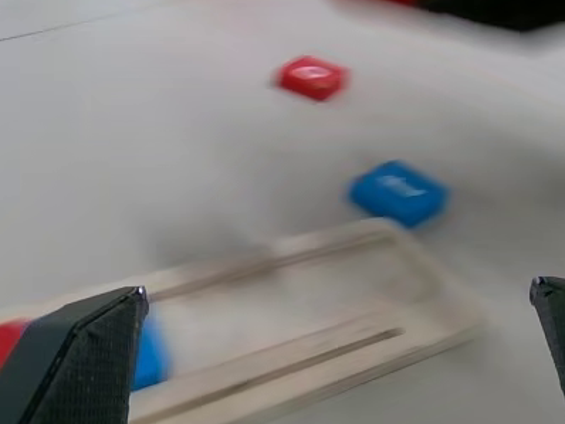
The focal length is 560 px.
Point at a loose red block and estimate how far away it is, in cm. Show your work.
Position in the image: (313, 77)
Edge pixels: (281, 67), (343, 88)
Size in the image = √((343 - 281)² + (88 - 67)²) = 65 px
True size ≈ 3.5 cm
Distance = focal length × true size / size in the image = 560 × 3.5 / 65 = 30.2 cm
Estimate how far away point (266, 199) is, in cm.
22.3
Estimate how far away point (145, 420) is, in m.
0.14
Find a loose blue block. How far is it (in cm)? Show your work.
Position in the image: (399, 193)
Edge pixels: (359, 175), (438, 215)
Size in the image = √((438 - 359)² + (215 - 175)²) = 89 px
True size ≈ 3.5 cm
Distance = focal length × true size / size in the image = 560 × 3.5 / 89 = 22.0 cm
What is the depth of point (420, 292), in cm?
18.7
